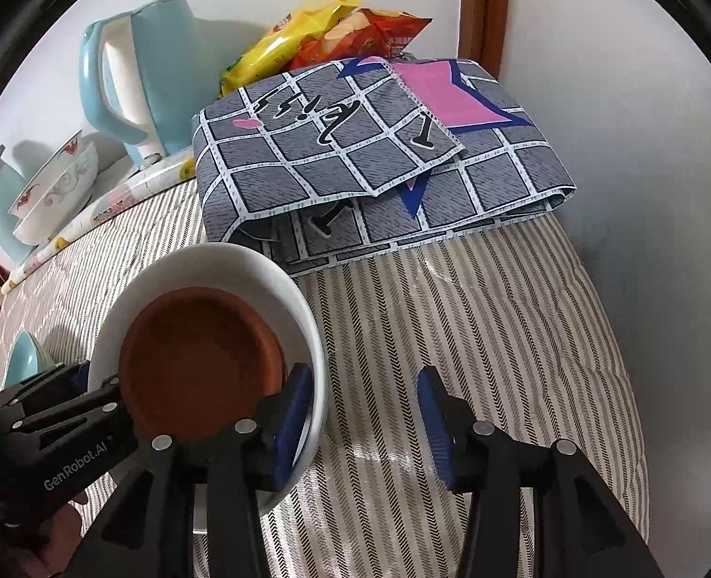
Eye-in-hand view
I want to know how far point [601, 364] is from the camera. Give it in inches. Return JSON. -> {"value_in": 5.1}
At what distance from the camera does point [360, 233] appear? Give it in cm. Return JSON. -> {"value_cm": 17.9}
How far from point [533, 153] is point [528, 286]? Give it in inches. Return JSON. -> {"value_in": 3.7}
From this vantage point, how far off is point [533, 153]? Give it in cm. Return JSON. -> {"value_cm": 15.6}
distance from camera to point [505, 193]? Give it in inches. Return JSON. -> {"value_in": 6.4}
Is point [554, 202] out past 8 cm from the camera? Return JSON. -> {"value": true}
